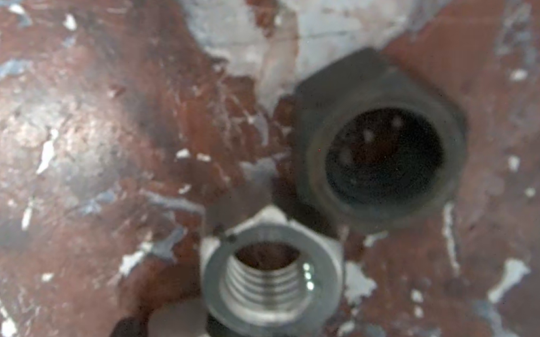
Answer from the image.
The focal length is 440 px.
Taking depth into account, point (x=535, y=325) and point (x=48, y=66) are 0.106 meters apart.
The actual distance between point (x=498, y=10) and point (x=429, y=252) is close to 0.044 meters.
For point (x=538, y=311) versus point (x=498, y=10), closer to the camera is point (x=498, y=10).
The camera is separated from point (x=429, y=252) by 0.094 meters.
Comparing point (x=48, y=66) with point (x=122, y=266), the nearer to the camera is point (x=48, y=66).
The range from the camera to point (x=317, y=314) is 0.084 meters.
The camera sees point (x=535, y=325) at a depth of 0.105 meters.
